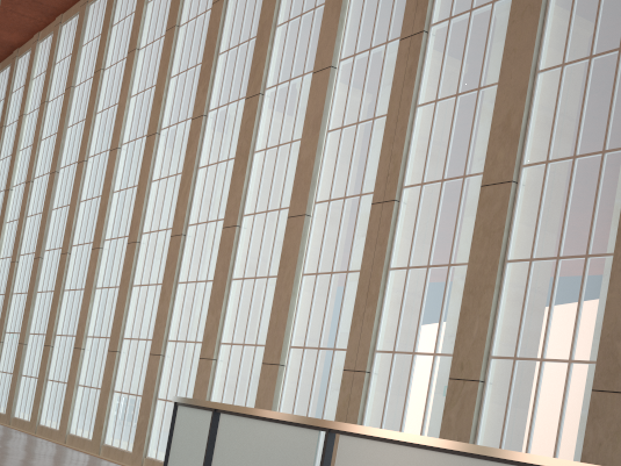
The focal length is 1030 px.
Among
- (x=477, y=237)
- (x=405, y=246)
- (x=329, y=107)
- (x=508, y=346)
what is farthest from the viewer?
(x=329, y=107)

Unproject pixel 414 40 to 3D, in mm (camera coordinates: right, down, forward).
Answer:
(2107, -3884, 21903)

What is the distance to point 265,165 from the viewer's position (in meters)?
26.5

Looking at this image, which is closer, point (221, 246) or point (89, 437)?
point (221, 246)

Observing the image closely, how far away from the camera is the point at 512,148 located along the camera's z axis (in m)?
18.5

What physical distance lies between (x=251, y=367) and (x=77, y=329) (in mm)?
12401

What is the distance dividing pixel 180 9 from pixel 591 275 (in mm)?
20702

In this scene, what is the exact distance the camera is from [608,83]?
678 inches

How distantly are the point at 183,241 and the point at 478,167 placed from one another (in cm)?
1215

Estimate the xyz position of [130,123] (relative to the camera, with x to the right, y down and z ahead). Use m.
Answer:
(-6.14, -3.70, 35.47)

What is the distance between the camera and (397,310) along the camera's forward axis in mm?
20324

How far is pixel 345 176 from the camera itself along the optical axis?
23.1 meters

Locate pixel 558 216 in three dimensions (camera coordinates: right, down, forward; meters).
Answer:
(4.06, -0.24, 17.34)

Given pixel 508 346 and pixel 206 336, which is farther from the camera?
pixel 206 336

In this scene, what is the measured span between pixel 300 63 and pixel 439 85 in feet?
19.8

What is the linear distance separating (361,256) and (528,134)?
483 centimetres

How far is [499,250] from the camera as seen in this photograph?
18098mm

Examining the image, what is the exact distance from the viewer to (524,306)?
17.4 metres

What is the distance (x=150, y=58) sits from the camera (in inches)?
1384

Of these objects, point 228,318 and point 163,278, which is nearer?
point 228,318

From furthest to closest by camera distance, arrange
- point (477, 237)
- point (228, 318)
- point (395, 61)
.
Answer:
1. point (228, 318)
2. point (395, 61)
3. point (477, 237)

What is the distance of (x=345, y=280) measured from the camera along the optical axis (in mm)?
22058

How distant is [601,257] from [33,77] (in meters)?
36.5
